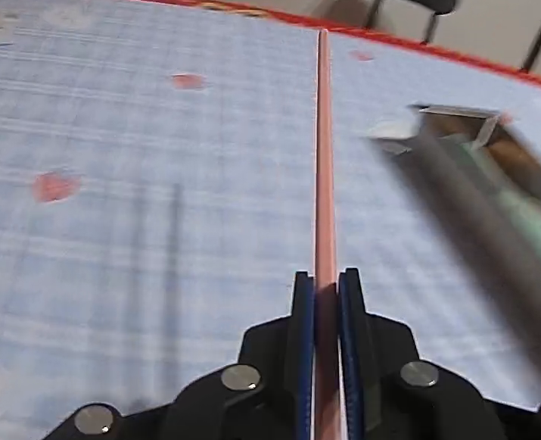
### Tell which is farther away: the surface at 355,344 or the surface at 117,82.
surface at 117,82

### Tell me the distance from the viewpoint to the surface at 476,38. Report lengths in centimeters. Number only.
134.8

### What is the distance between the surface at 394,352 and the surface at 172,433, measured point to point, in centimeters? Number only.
4.7

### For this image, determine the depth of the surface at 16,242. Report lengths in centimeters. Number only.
21.7

